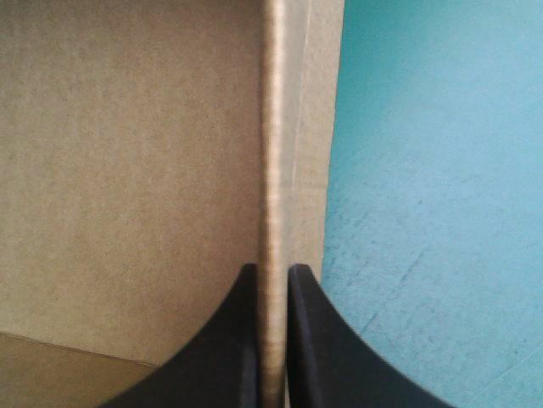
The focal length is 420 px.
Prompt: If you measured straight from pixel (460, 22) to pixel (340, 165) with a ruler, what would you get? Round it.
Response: Around 7 inches.

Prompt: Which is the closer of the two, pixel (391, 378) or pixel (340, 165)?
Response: Pixel (391, 378) sits closer.

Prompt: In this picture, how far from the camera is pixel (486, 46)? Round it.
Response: 14 inches or so.

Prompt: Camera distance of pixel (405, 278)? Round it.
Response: Depth: 12 inches.

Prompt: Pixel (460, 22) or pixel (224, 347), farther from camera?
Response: Pixel (460, 22) lies farther out.

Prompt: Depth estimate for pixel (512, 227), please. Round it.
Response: Somewhere near 12 inches.

